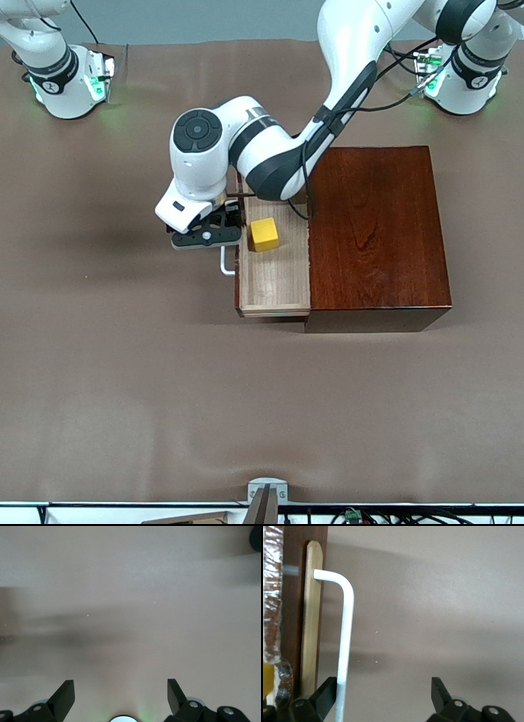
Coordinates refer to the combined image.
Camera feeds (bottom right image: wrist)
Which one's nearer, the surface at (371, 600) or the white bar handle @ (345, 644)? The white bar handle @ (345, 644) sits closer.
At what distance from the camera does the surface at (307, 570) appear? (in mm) Maybe 122 millimeters.
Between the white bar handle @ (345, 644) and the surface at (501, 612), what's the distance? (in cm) That's roughly 29.9 centimeters.
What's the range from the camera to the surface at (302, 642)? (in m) 0.128 meters.
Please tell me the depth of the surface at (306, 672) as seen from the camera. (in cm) The camera is 13.1 centimeters from the surface at (306, 672).
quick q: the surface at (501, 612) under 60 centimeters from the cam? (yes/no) Yes
